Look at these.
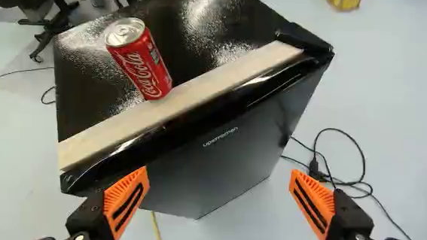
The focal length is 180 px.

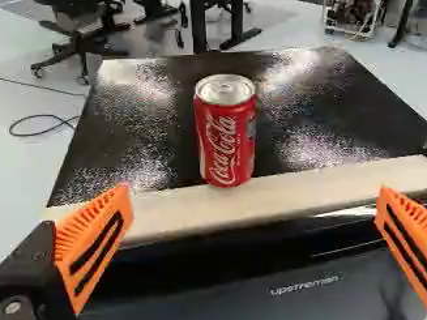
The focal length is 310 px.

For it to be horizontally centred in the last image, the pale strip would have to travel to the left.
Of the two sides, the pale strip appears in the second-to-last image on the left.
